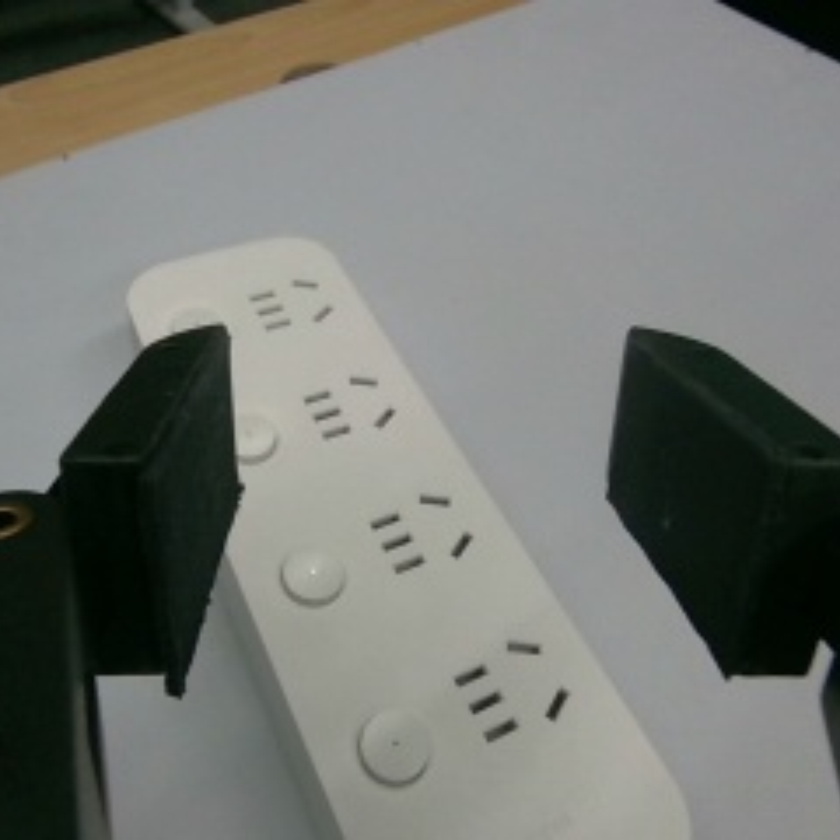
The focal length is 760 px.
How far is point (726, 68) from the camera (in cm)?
40.0
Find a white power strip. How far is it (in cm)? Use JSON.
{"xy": [460, 733], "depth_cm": 15.8}
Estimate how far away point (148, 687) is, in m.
0.190
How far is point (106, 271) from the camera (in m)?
0.276
